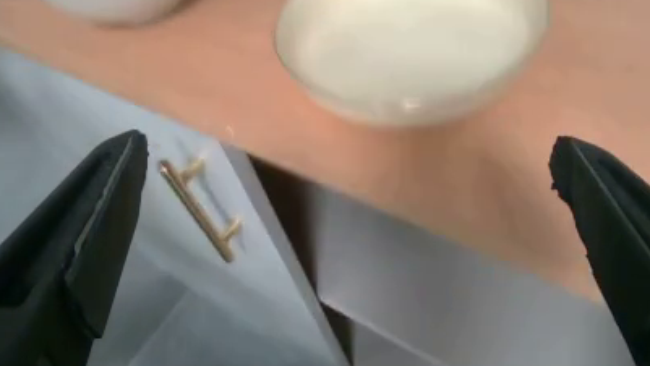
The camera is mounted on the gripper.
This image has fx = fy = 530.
How far is the spot at pixel (x=391, y=135) from where the picture was taken?
A. 28.3 cm
B. 17.8 cm
=> A.
How far is the shallow cream dish located at (x=414, y=26) from where the picture was taken?
A. 32.0 cm
B. 63.7 cm
=> A.
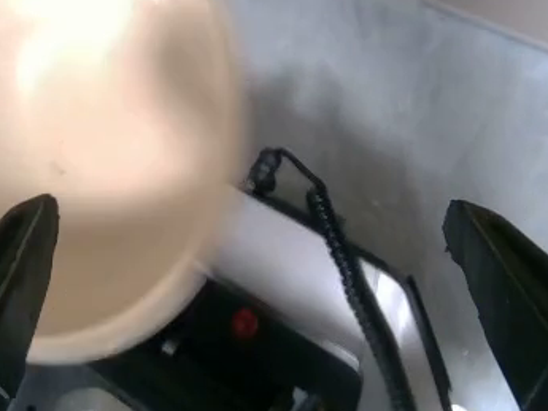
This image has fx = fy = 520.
How far is the spot at pixel (x=374, y=121) from where the picture was taken?
A. 72.4 cm
B. 15.4 cm
C. 33.4 cm
=> A.
How far is the spot at pixel (x=221, y=288) from where the picture was taken?
A. 54.6 cm
B. 77.2 cm
C. 27.3 cm
D. 38.6 cm
=> A.
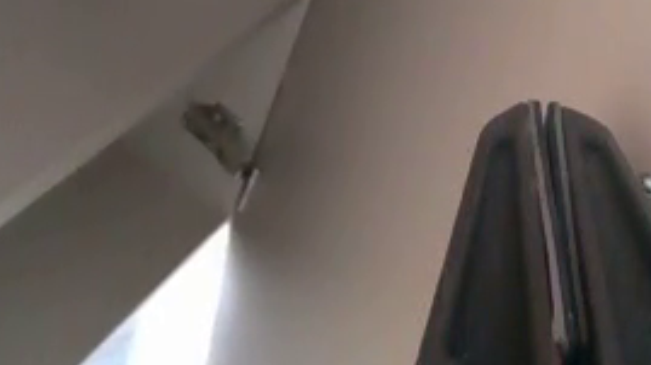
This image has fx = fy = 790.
How far is the spot at pixel (x=180, y=64) from where the picture was taken?
A. 9.5 cm
B. 45.1 cm
C. 20.7 cm
=> B.
How far is the spot at pixel (x=197, y=20) from where the picture was taken?
A. 101.8 cm
B. 47.5 cm
C. 218.1 cm
=> B.
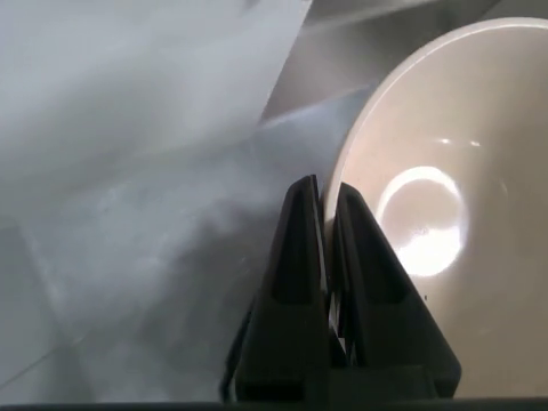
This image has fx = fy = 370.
How far is the large bowl located at (x=502, y=206) from where the picture was taken?
A. 7.7 cm
B. 16.4 cm
C. 35.1 cm
=> B.
How far is the spot at pixel (x=498, y=226) from where the picture was taken?
A. 16.5 cm
B. 28.7 cm
=> A.
